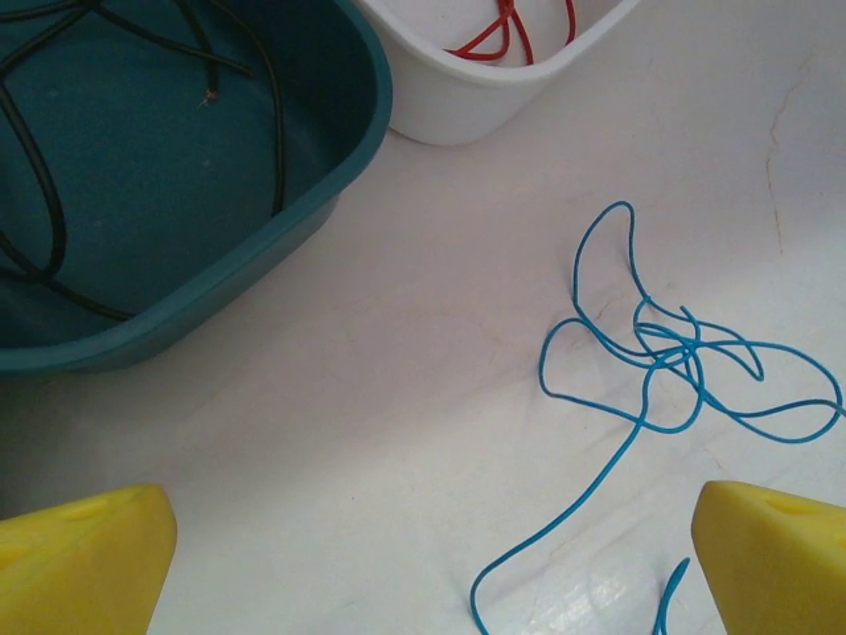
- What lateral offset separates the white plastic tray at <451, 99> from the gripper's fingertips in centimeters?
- 0.8 centimetres right
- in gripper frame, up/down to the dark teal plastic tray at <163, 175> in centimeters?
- 3.4 centimetres up
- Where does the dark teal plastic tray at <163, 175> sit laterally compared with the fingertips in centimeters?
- 10.6 centimetres left
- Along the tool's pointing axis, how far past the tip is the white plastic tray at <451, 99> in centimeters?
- about 15.0 centimetres
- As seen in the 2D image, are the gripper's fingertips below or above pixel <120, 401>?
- below
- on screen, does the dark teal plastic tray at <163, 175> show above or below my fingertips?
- above
